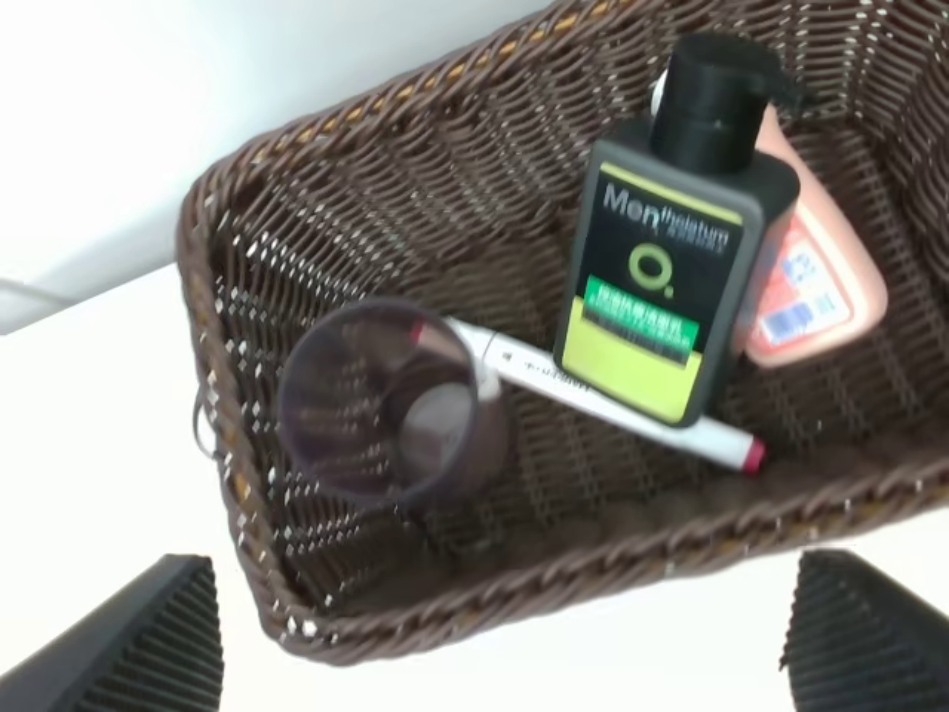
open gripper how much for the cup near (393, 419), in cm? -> about 9 cm
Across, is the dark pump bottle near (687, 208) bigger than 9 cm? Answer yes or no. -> no
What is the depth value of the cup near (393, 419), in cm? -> about 40 cm
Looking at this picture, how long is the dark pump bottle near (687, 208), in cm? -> about 14 cm
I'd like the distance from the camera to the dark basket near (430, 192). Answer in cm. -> about 37 cm
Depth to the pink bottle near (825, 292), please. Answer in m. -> about 0.32 m
